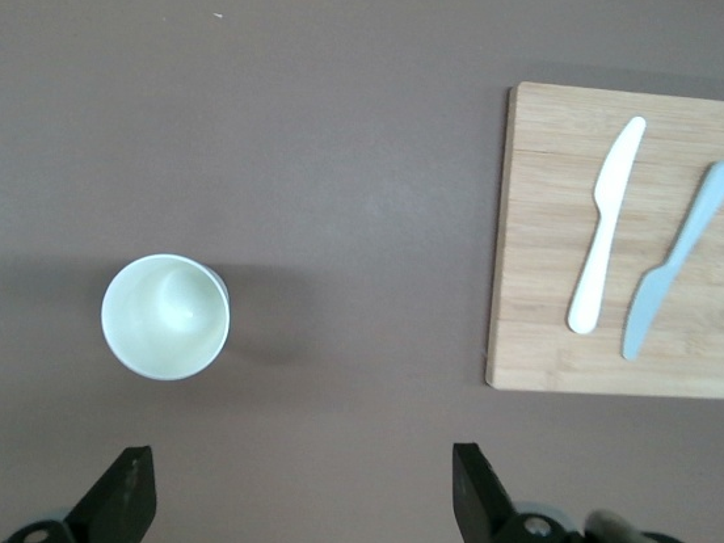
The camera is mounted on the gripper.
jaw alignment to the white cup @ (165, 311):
Left by 114 mm, up by 2 mm.
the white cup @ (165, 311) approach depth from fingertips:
216 mm.
